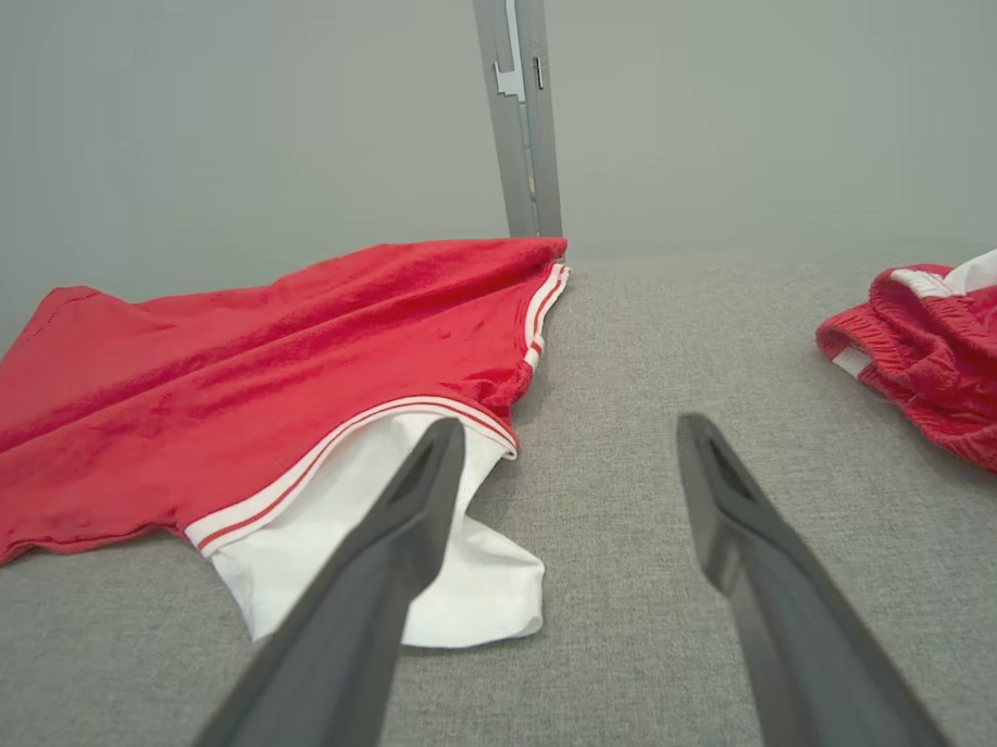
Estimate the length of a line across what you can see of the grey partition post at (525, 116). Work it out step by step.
True size ≈ 7.6 cm
Edge pixels: (492, 120), (551, 114)
Size in the image = √((551 - 492)² + (120 - 114)²) = 59 px
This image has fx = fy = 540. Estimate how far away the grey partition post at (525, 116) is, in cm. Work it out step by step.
Distance = focal length · true size / size in the image = 540 · 7.6 / 59 = 69.6 cm
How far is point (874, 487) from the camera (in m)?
0.23
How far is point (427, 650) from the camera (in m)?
0.19
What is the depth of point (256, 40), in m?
0.63
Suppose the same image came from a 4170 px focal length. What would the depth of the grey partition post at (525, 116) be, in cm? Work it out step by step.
Distance = focal length · true size / size in the image = 4170 · 7.6 / 59 = 537.2 cm
